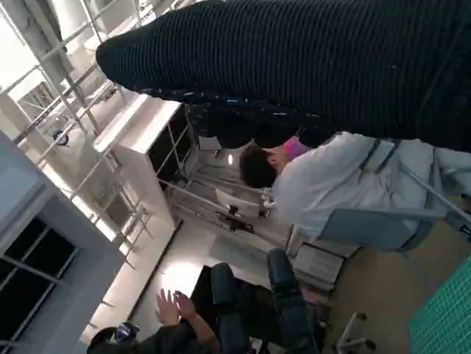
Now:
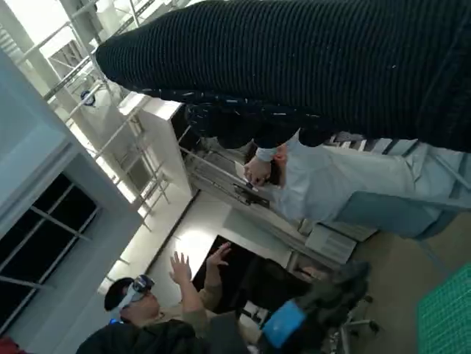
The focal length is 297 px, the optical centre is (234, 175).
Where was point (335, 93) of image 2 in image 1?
on the gripper
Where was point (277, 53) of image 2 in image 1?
moved
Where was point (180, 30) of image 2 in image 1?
on the gripper
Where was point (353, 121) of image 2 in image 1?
on the gripper
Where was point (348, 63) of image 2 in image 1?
on the gripper
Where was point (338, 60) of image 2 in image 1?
on the gripper
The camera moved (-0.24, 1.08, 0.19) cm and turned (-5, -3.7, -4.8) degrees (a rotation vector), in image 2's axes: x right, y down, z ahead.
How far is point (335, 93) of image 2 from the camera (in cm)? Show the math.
In image 1: it moves with the camera, so can't triangulate
Estimated depth ≈ 8.6 cm
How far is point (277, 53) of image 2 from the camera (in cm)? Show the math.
In image 1: it moved, so can't triangulate
Estimated depth ≈ 8.8 cm
